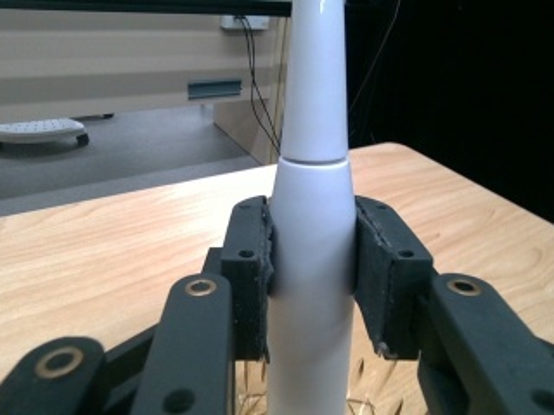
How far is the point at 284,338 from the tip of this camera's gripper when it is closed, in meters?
0.031

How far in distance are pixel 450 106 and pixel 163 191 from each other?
3.492 feet

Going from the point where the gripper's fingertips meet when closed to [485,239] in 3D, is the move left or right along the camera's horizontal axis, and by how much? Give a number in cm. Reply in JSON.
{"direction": "right", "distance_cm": 19.3}

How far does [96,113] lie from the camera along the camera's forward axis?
1174 millimetres

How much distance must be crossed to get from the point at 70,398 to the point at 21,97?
4.155 feet

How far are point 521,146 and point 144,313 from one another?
1.085 m

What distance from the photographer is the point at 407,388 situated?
22.5 centimetres

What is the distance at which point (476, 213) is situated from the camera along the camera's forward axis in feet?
1.321

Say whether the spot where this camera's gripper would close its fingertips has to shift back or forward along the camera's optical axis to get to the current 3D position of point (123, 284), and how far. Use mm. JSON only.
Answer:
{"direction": "forward", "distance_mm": 155}

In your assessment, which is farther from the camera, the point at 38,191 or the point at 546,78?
the point at 38,191

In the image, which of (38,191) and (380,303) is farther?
(38,191)

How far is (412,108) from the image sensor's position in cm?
129.1

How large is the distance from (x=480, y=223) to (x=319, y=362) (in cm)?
35.0

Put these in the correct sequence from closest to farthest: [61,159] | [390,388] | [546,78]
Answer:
[390,388]
[546,78]
[61,159]

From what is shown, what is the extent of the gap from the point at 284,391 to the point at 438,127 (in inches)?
49.84

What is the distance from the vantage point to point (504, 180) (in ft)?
3.510

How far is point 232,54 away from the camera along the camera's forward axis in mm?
1317

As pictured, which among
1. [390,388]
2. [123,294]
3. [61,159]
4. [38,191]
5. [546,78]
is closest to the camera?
[390,388]

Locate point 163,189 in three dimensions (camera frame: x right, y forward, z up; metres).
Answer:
(-0.115, 0.378, 0.018)

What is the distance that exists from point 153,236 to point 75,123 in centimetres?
149.8

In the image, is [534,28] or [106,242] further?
[534,28]

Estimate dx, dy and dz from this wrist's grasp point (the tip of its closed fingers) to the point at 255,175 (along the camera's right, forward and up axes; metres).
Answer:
(-0.032, 0.307, 0.043)

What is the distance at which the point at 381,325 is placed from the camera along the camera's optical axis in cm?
7.9

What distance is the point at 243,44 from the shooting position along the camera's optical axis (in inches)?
51.90

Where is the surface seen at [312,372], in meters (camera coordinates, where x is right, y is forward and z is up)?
(0.009, 0.098, -0.043)

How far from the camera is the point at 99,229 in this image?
12.40 inches

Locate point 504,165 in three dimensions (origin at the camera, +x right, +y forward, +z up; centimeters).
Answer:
(63.8, 105.9, 11.9)
